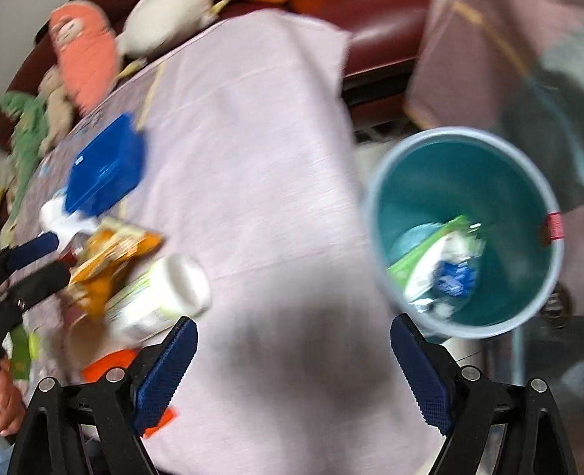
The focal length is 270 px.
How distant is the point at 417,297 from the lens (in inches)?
16.29

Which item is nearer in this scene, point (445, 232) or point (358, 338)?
point (358, 338)

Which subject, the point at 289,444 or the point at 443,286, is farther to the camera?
the point at 443,286

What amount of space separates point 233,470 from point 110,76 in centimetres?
105.7

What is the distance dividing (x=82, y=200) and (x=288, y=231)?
27.4cm

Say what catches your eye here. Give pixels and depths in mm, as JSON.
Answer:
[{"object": "bottle", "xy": [162, 297], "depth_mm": 177}, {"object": "teal bin", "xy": [518, 209], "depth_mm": 256}, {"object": "green-and-white packet", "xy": [435, 263], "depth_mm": 407}]

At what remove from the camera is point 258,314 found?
20.2 centimetres

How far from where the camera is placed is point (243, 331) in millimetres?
202

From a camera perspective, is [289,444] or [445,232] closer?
[289,444]

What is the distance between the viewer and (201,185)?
10.49 inches

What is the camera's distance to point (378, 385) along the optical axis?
0.165 m

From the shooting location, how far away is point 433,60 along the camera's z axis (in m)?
0.288

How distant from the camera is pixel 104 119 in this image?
0.450 metres

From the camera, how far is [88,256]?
0.226m

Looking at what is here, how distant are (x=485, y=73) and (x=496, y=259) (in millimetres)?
274

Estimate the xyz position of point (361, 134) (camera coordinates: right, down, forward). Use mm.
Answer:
(204, -308, 749)

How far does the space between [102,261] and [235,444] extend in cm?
20.0

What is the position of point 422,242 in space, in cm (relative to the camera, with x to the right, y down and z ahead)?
(22.3, 0.7, 42.8)
